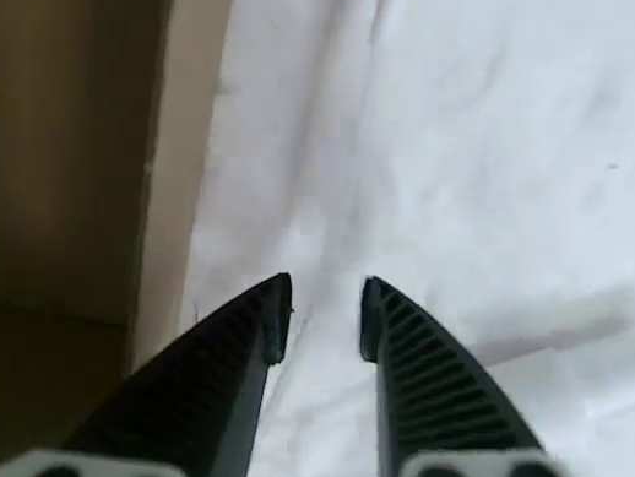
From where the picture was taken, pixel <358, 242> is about 0.14 meters away.
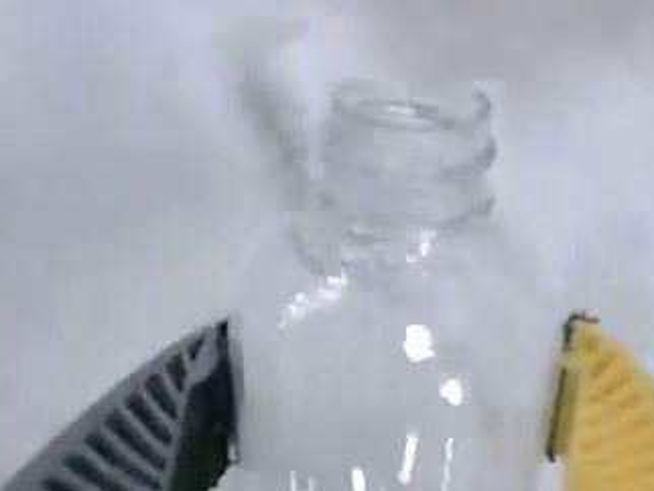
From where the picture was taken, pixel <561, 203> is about 0.21 meters away.
